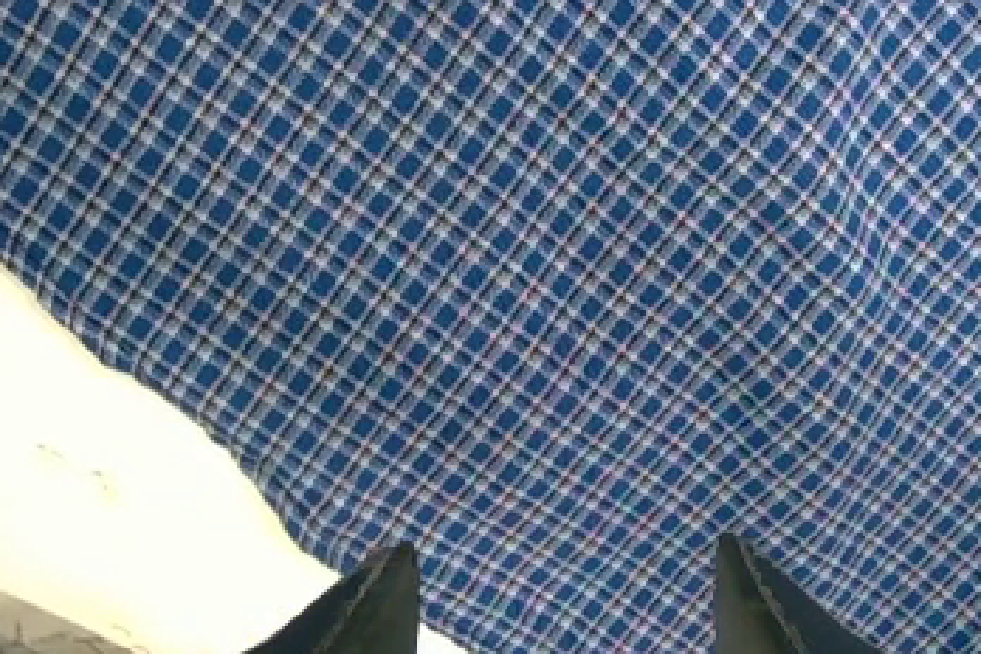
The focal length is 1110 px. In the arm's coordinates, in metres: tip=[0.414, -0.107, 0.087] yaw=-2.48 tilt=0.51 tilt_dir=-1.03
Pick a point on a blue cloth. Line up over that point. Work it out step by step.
Blue cloth: pixel (906, 170)
Spot straight below the gripper: (541, 389)
Gap right in the picture: about 0.071 m
Gap up in the picture: about 0.040 m
Picture right, in the arm's axes = (cos(yaw), sin(yaw)) = (cos(-2.48), sin(-2.48)) = (-0.789, -0.614)
Picture up, in the arm's axes = (-sin(yaw), cos(yaw)) = (0.614, -0.789)
Move = gap right * picture right + gap up * picture up = 0.071 * (-0.789, -0.614) + 0.040 * (0.614, -0.789) = (-0.031, -0.075) m
Goal = tip + move = (0.414, -0.107) + (-0.031, -0.075) = (0.383, -0.182) m
Distance to move = sqrt((-0.031)^2 + (-0.075)^2) = 0.081 m
Lined up before the move (within 0.02 m)? 0.081 >= 0.02, so no
